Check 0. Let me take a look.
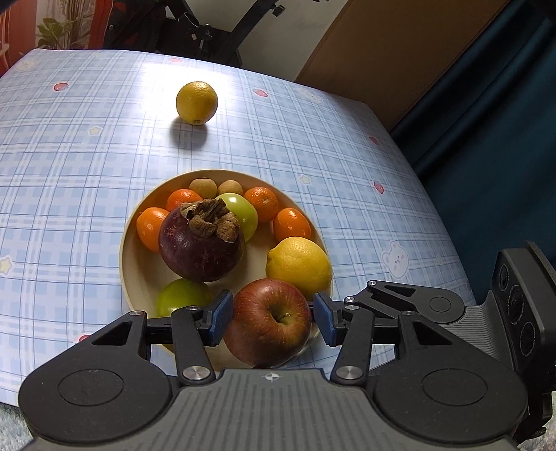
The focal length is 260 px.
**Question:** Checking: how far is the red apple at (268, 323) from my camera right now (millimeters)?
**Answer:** 131 millimetres

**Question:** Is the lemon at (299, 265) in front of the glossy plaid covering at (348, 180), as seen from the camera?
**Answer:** Yes

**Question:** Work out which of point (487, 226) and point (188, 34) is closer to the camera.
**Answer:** Point (487, 226)

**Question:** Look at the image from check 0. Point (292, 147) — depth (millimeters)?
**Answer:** 353 millimetres

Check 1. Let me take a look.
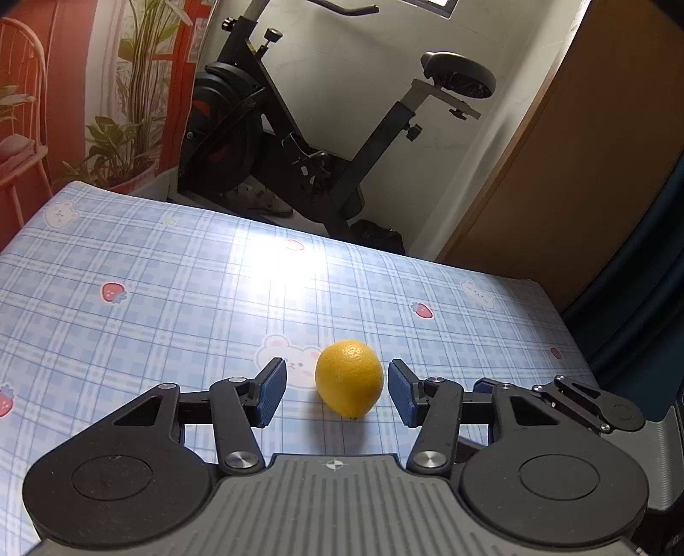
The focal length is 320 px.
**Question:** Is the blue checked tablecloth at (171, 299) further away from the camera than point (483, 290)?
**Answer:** No

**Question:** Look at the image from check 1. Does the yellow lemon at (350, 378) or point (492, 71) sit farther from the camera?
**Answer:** Point (492, 71)

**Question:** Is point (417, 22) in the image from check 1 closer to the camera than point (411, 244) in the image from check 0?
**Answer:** No

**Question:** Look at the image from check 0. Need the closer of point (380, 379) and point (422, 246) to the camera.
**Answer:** Point (380, 379)

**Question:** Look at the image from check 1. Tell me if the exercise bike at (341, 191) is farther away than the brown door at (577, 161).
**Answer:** Yes

